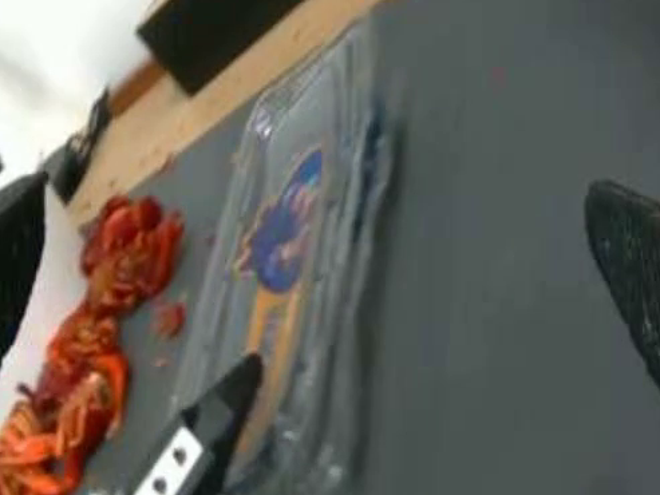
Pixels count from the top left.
i need the depth for the spot at 178,11
(Unit: inches) A rough figure will do. 25
i need the depth for the spot at 532,288
(Unit: inches) A rough figure will do. 11
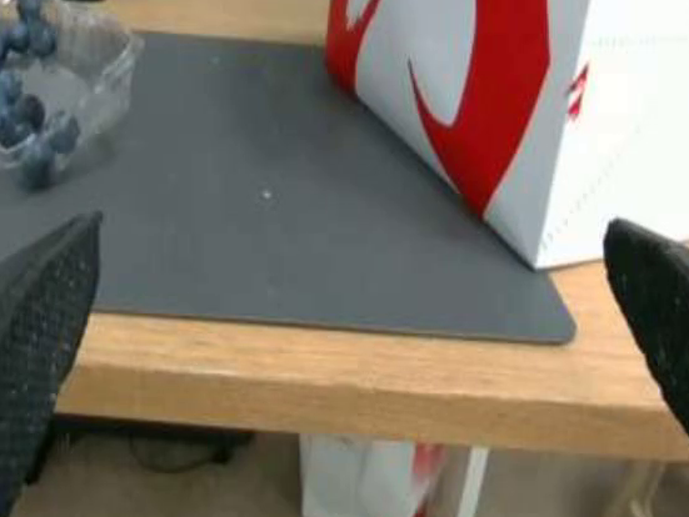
i need the depth for the spot at 183,9
(Unit: inches) A rough figure will do. 28
i need the depth for the spot at 168,336
(Unit: inches) A rough figure will do. 10
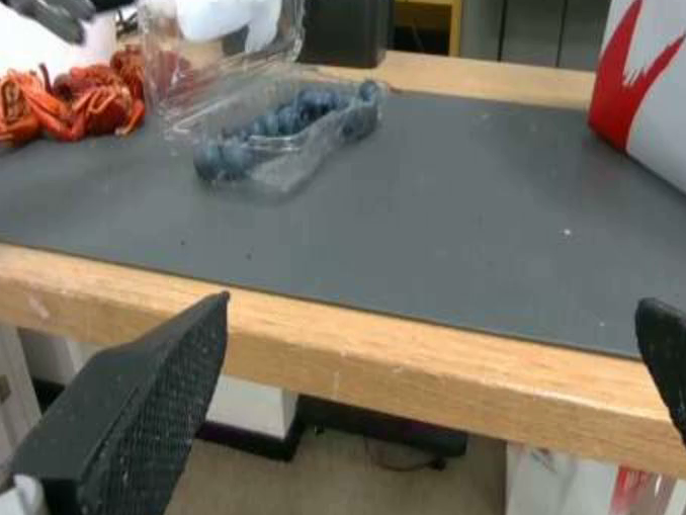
i need the depth for the spot at 589,7
(Unit: inches) A rough figure will do. 94
i need the depth for the spot at 55,284
(Unit: inches) A rough figure will do. 10
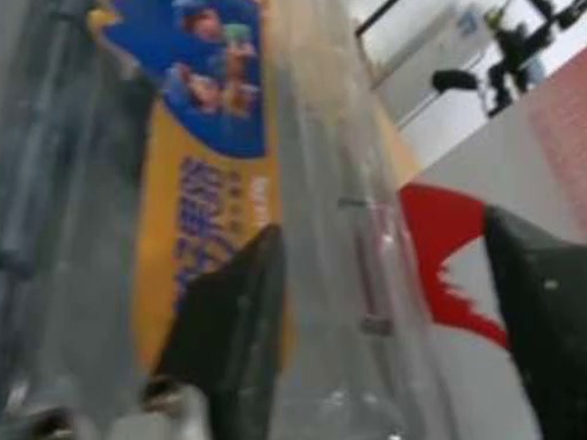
i need the depth for the spot at 417,209
(Unit: inches) A rough figure will do. 16
i need the depth for the spot at 413,93
(Unit: inches) A rough figure will do. 123
